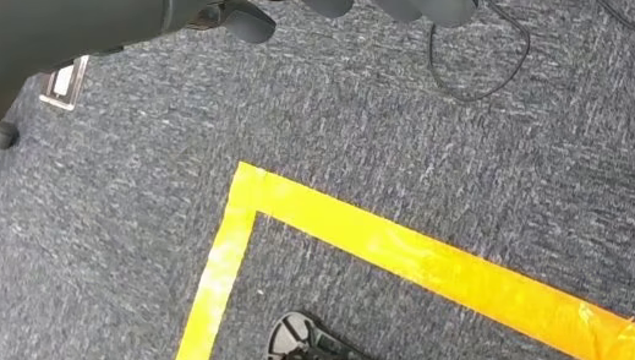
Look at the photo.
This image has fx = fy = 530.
Distance of the point at column 83, row 358 from the lens? Roughly is fine. Say it as you would aloud. ninety-one centimetres
What's the z-distance of the point at column 360, row 81 from the camera? Roughly is fine. Say it as you would aloud. sixty-seven centimetres
Can you measure the point at column 330, row 201 to the point at column 83, row 358? Roughly is fine. Say it as you would aloud. fifty-four centimetres
Can you tell how far the point at column 553, row 17 is from the camera? Roughly is fine. Say it as you would aloud. fifty-six centimetres
Compute the depth of the point at column 330, row 201 in camera coordinates. Roughly is fine. Say it as you would aloud. sixty-eight centimetres
